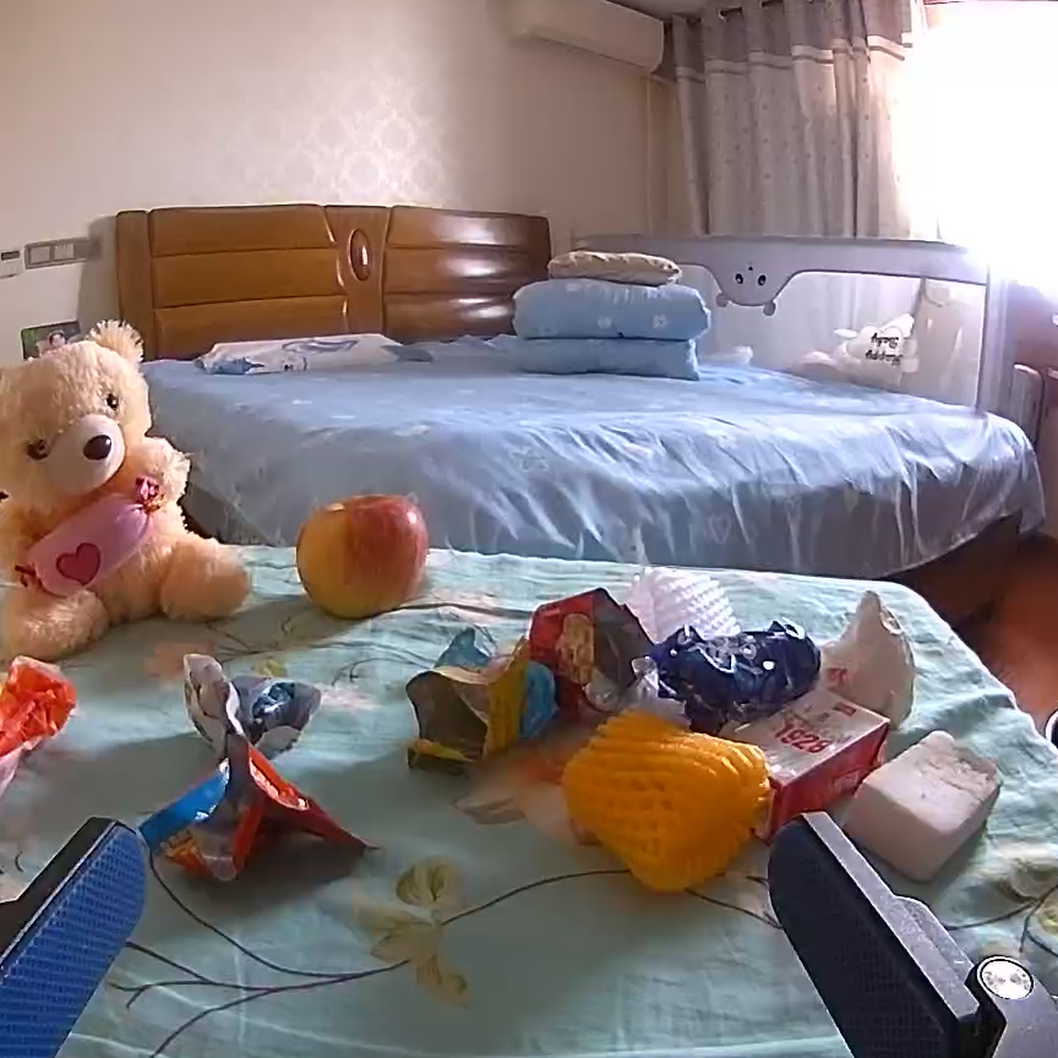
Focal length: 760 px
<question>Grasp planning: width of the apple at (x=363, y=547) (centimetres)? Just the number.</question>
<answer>9.0</answer>
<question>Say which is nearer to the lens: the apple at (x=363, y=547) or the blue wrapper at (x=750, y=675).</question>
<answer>blue wrapper</answer>
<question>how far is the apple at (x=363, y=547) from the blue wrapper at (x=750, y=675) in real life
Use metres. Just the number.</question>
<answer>0.271</answer>
